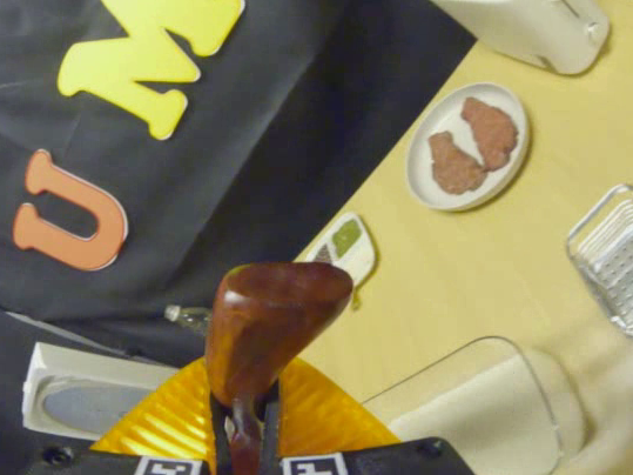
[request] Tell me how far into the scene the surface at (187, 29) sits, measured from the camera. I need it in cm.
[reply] Roughly 59.2 cm.
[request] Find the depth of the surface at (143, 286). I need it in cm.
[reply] Roughly 89.2 cm.
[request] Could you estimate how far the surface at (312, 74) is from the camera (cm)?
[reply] Roughly 66.4 cm.
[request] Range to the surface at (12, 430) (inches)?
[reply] Roughly 29.9 in.
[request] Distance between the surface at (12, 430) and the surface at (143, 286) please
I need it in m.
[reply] Roughly 0.772 m.
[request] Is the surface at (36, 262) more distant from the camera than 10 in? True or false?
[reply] True.
